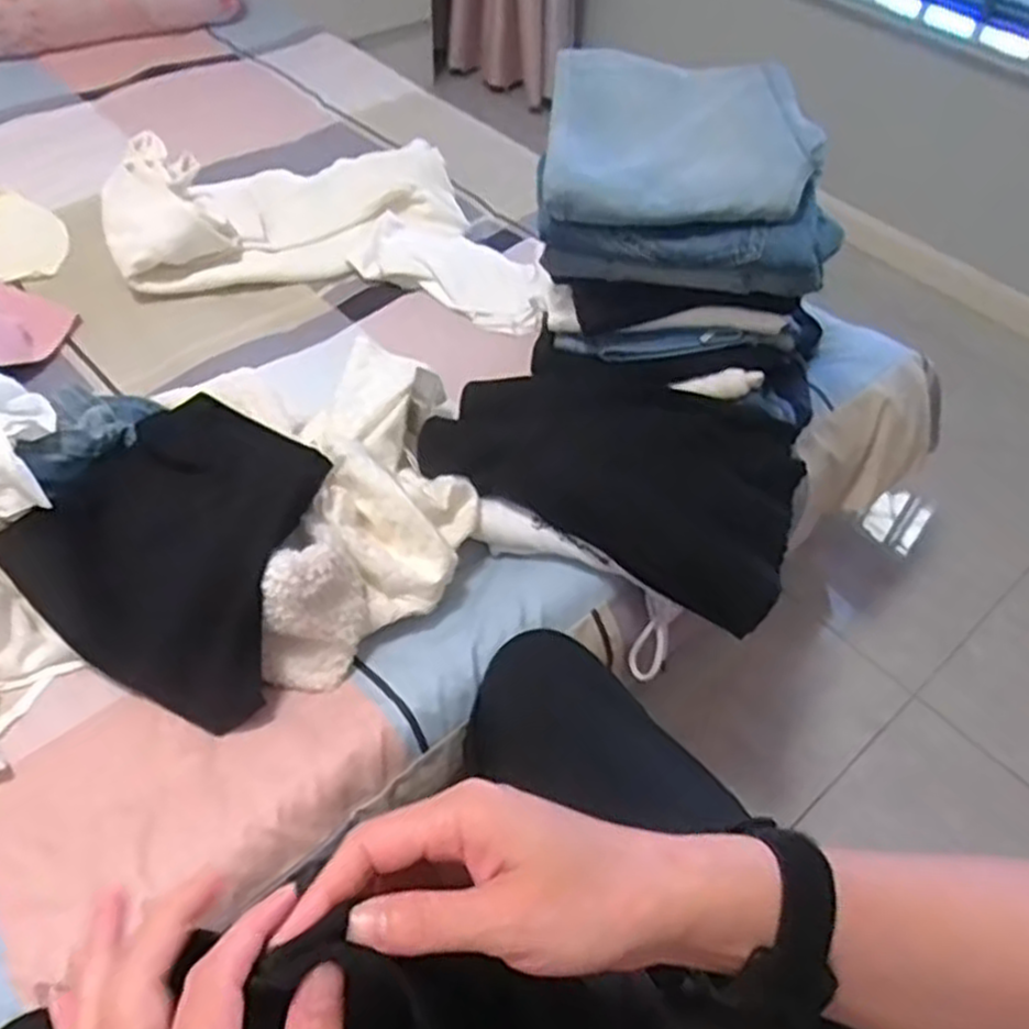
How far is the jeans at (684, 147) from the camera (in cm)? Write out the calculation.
Edge pixels: (549, 131), (823, 156)
Real span: about 28.3 cm
Span in pixels = sqrt((823 - 549)^2 + (156 - 131)^2) = 275 px
Focal length: about 830 px
Depth = focal length * real span / span in pixels = 830 * 28.3 / 275 = 85.4 cm
